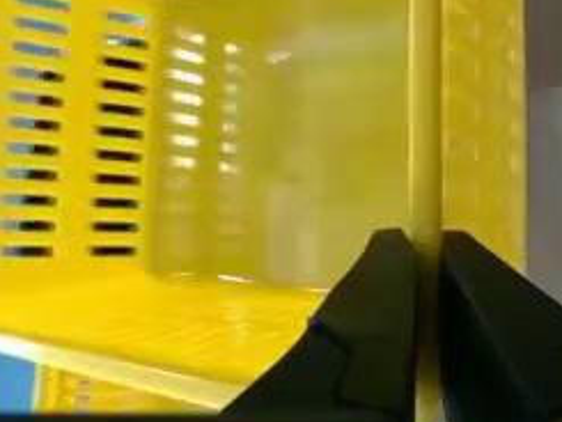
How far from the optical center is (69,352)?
7.47 inches

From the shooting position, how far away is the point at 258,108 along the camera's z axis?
260 millimetres

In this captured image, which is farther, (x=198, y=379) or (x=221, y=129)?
(x=221, y=129)

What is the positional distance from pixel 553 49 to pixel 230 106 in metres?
0.175

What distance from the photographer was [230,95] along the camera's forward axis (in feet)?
0.882

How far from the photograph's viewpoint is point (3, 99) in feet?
0.842

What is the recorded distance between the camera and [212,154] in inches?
10.72

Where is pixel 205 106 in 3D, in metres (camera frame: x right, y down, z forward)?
(-0.027, -0.039, 0.275)

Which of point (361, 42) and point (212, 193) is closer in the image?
point (361, 42)

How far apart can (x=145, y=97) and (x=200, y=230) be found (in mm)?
56

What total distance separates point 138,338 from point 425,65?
11.7cm

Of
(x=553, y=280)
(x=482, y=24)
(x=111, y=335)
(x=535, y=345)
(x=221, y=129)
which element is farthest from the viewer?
(x=553, y=280)

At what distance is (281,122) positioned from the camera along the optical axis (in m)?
0.253

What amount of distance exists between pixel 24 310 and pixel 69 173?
0.055m

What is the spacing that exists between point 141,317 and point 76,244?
0.063 meters

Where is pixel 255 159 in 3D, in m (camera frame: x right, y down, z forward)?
(-0.008, -0.018, 0.260)

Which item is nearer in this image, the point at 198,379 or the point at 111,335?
the point at 198,379

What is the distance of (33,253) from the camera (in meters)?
0.264

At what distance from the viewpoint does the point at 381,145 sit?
222mm

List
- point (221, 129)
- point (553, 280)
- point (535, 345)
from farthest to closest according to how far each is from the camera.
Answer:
point (553, 280), point (221, 129), point (535, 345)

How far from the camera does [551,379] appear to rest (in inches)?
2.51

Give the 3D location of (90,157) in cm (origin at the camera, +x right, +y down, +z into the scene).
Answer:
(-6.7, -2.0, 27.5)

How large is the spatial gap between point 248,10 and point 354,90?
57 mm
